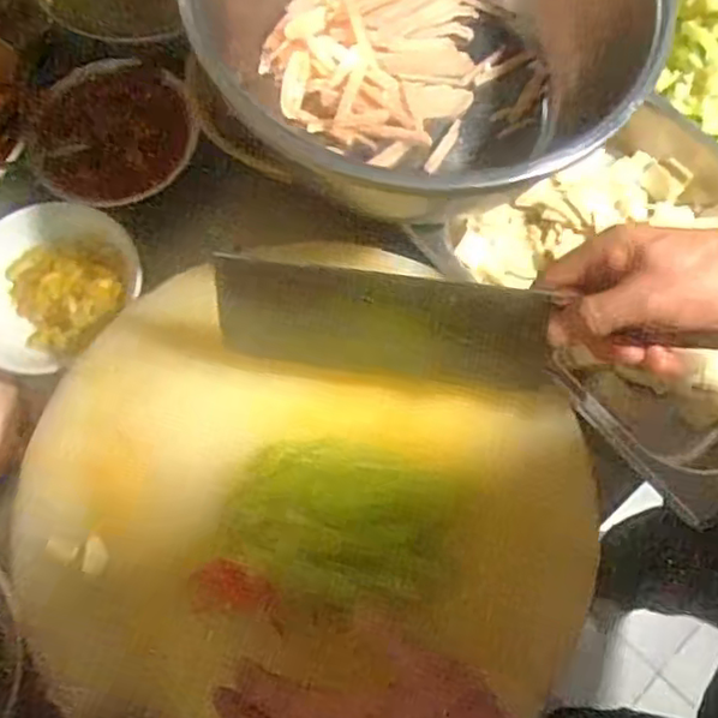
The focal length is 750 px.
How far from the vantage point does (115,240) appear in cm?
62.5

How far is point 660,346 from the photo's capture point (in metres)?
0.461

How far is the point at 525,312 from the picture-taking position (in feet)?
1.530

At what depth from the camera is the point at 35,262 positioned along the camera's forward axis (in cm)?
64.3

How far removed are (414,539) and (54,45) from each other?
0.536 m

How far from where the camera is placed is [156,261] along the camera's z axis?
645 millimetres

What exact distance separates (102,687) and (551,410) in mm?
363

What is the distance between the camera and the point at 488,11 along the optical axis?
0.649m

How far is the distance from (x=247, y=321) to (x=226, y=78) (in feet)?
0.505

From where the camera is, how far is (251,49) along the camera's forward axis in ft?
2.014

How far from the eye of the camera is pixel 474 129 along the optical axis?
608 millimetres

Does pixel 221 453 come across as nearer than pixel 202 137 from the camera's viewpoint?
Yes

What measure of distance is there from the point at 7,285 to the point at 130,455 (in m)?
0.217

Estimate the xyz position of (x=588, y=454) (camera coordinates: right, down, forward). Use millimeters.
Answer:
(166, 69, 539)

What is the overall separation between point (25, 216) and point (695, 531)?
0.570 meters

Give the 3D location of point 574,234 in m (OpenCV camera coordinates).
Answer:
(0.179, -0.103, 0.622)

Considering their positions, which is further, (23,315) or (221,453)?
(23,315)

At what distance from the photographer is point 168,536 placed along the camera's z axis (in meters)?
0.522

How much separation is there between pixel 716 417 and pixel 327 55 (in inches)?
16.83

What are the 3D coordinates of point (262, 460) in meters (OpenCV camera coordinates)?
(-0.068, 0.072, 0.528)
